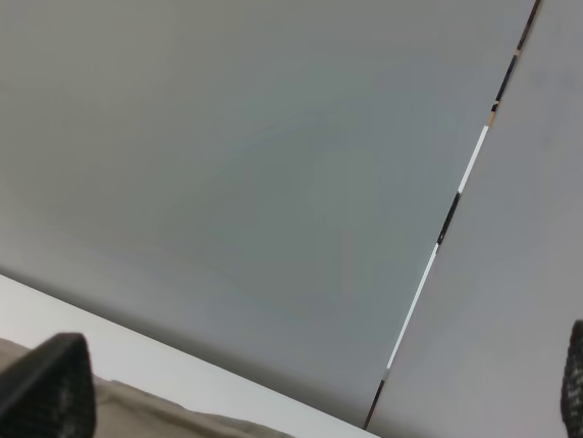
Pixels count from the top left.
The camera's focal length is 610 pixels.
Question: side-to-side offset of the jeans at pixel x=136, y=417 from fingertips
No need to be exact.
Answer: left: 13 centimetres

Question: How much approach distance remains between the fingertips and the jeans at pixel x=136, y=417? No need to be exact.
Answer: approximately 27 centimetres

